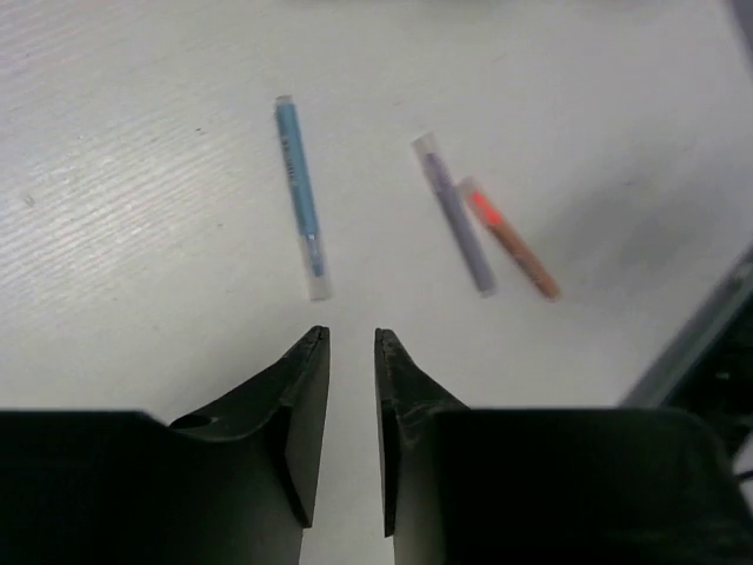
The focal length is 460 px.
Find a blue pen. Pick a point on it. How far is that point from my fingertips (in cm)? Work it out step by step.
Where the fingertips would meet: pixel (351, 339), depth ≈ 14.9 cm
Blue pen: pixel (299, 181), depth ≈ 27.3 cm
Forward = object depth - fingertip depth = 27.3 - 14.9 = 12.4 cm
Right of the fingertips ≈ -3.5 cm
Down from the fingertips ≈ -7.9 cm
Distance = sqrt(forward^2 + right^2 + down^2) = sqrt(12.4^2 + (-3.5)^2 + (-7.9)^2) = 15.1 cm
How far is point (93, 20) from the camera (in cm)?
23.5
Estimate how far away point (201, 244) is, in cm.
25.4
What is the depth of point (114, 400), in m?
0.23
